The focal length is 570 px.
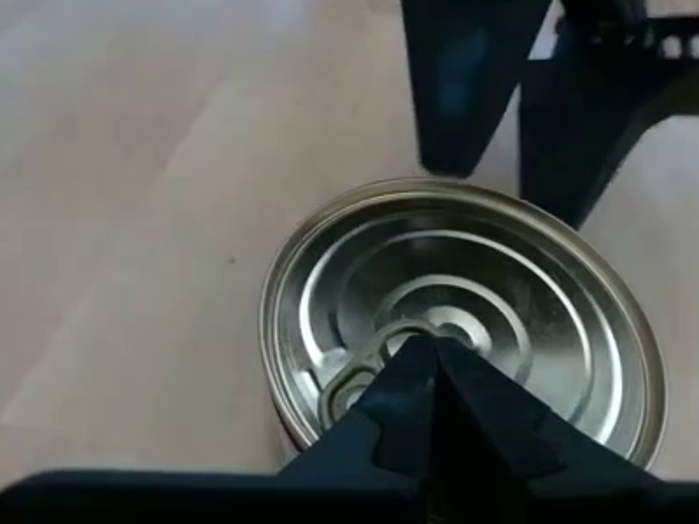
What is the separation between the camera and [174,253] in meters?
0.170

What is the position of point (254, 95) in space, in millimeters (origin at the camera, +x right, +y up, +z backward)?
(-37, 66, -225)

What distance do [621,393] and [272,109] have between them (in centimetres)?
16.1

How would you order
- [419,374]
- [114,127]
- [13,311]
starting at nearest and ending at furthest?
[419,374] → [13,311] → [114,127]

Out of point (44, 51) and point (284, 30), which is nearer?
point (44, 51)

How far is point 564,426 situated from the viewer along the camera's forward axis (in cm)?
7.0

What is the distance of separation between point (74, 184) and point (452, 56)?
124 mm

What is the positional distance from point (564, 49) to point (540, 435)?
0.156 metres

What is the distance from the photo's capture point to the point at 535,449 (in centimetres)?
6.4

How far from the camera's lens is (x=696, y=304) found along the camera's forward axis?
7.49 inches

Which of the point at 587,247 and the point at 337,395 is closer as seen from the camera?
the point at 337,395

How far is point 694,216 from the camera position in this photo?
0.222m

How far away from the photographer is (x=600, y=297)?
130 mm

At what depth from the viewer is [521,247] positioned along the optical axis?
0.137 m

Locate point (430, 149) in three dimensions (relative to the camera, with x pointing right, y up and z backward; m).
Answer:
(0.019, 0.027, -0.136)

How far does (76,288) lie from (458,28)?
11.9 centimetres

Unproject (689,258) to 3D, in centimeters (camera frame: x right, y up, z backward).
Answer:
(12.6, 0.1, -20.5)

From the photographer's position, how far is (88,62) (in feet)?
0.727

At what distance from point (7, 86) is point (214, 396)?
0.145m

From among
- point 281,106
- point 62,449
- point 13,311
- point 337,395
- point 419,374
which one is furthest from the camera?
point 281,106

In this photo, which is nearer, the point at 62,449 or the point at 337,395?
the point at 337,395

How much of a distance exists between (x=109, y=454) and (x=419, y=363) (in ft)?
0.266

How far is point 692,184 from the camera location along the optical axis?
0.772 feet
